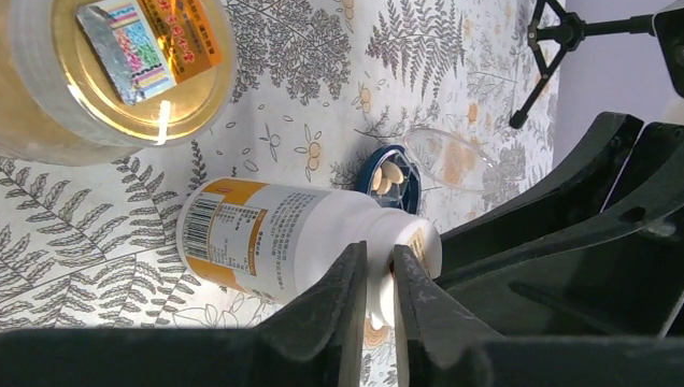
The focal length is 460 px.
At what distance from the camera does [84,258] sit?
0.593ft

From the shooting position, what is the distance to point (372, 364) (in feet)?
1.14

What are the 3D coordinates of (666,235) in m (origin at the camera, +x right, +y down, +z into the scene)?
(0.110, 0.014, 0.146)

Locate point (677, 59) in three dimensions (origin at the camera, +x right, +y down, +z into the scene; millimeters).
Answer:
(145, -58, 186)

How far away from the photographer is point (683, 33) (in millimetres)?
177

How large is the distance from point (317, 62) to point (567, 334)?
0.632 ft

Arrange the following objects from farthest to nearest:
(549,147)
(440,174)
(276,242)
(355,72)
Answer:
1. (549,147)
2. (440,174)
3. (355,72)
4. (276,242)

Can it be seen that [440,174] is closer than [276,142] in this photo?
No

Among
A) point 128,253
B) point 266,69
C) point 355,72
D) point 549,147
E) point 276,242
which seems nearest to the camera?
point 276,242

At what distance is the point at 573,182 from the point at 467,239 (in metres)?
0.05

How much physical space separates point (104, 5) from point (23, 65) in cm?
1.8

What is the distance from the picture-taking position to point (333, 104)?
28.4cm

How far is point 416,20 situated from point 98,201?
0.26 metres

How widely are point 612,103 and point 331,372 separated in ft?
2.54

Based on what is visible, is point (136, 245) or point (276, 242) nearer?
point (276, 242)

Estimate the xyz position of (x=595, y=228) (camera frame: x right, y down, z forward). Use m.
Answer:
(0.086, 0.012, 0.149)

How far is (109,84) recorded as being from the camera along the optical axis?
0.09 m

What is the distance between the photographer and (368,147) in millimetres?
317

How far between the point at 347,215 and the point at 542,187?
92 millimetres

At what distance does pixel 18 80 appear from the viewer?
8.8cm

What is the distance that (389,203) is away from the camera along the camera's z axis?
32.4 centimetres

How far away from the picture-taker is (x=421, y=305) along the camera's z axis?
0.301 ft

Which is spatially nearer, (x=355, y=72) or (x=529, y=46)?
(x=355, y=72)
